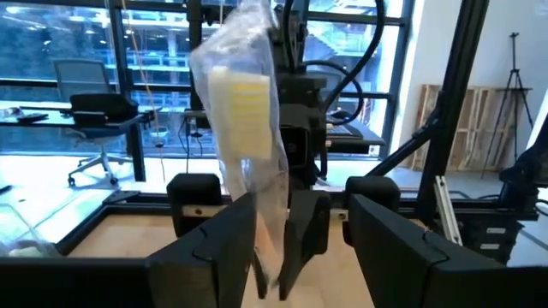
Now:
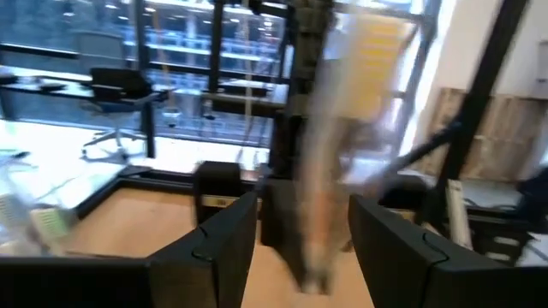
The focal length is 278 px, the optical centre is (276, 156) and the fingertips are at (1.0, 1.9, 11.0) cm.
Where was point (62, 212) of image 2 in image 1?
[45, 248]
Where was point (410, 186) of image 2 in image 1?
[391, 187]
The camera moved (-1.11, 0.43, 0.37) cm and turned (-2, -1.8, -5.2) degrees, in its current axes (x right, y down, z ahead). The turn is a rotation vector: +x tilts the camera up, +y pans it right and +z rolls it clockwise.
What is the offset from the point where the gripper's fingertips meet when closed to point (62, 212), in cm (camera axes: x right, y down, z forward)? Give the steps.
Match in image 1: (45, 248)
Lens distortion: small
With the camera's turn undone = (45, 248) rotated by (2, 1.8, 5.2) degrees = (55, 215)
Shift in x = 55 - 62 = -7 px, too small to triangulate
Depth ~ 23.9 cm
Right of the camera ~ -18.7 cm
Down from the camera ~ 4.9 cm
From the fingertips = (right, down, depth) - fingertips = (-18.7, 4.9, 23.9) - (1.0, 1.9, 11.0) = (-19.7, 3.0, 12.9) cm
Between the fingers? no
